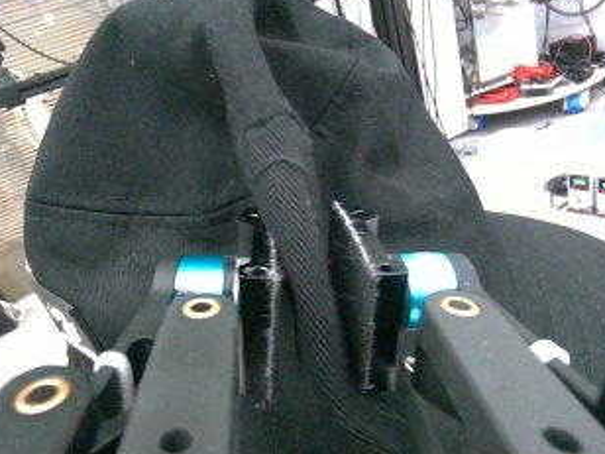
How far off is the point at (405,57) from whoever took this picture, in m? 1.311 m.
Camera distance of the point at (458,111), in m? 2.115 m.
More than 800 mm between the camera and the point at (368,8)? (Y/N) Y.
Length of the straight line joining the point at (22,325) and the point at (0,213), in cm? 61.1 cm.
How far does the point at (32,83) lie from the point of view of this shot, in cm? 99.8 cm.
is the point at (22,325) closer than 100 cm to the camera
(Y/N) N.
